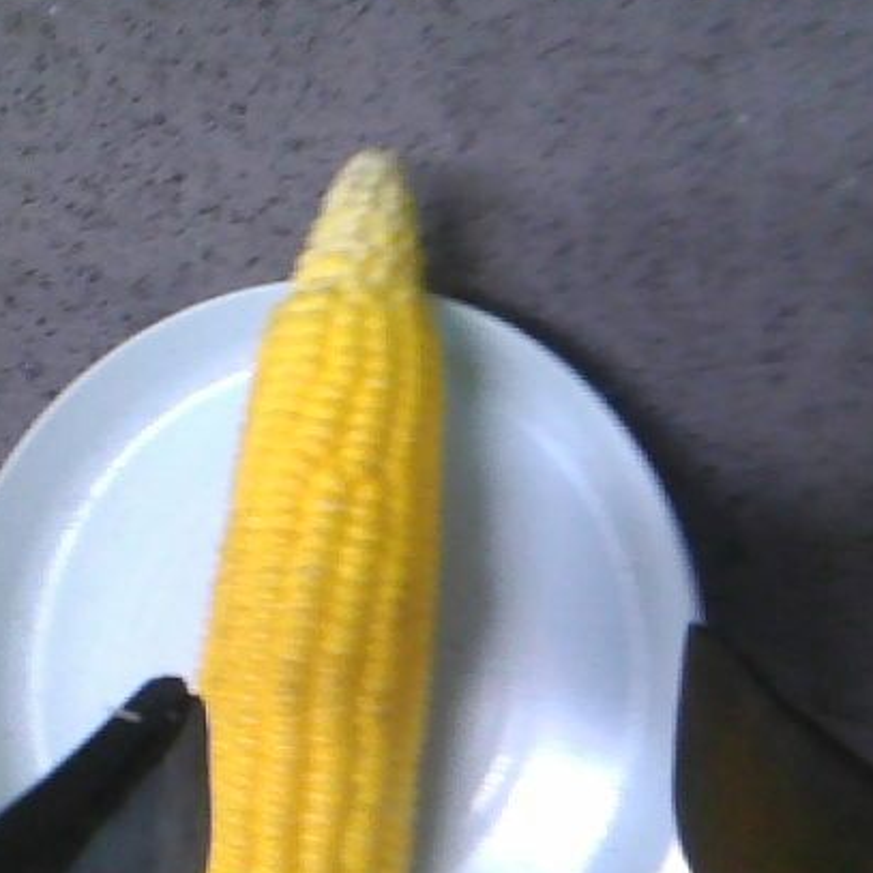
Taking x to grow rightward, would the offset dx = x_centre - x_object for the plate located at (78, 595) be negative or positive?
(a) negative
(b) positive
(b) positive
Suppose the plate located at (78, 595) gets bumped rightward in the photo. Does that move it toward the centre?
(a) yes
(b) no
(a) yes
